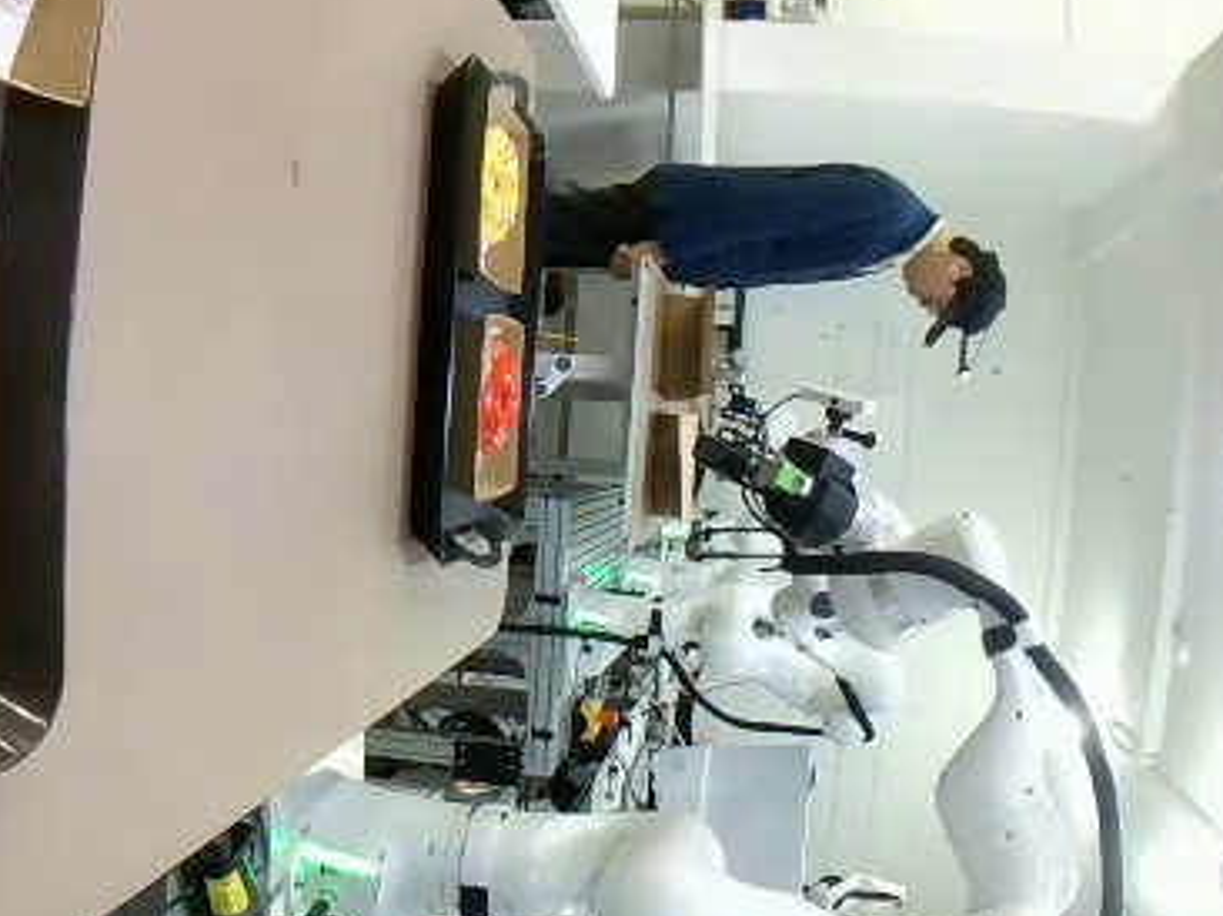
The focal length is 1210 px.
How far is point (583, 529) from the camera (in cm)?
298.8
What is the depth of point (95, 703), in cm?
49.6
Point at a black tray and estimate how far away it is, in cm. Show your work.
Position in the image: (462, 529)
Opposite edges: (464, 558), (494, 74)
Span in the image = √((494 − 464)² + (558 − 74)²) = 485 px
Physical span ≈ 38.3 cm
Distance = focal length × physical span / span in the image = 1210 × 38.3 / 485 = 95.6 cm
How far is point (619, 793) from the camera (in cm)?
311.6
